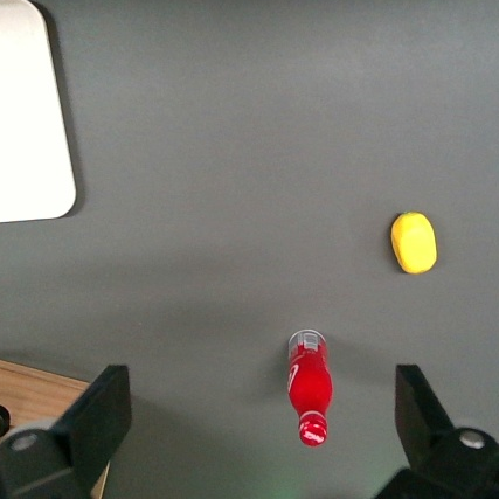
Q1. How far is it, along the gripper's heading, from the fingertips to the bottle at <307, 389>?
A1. 322 mm.

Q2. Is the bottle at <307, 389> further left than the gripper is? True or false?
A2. False.

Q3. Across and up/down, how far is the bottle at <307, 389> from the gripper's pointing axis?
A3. Right by 32 mm, down by 178 mm.

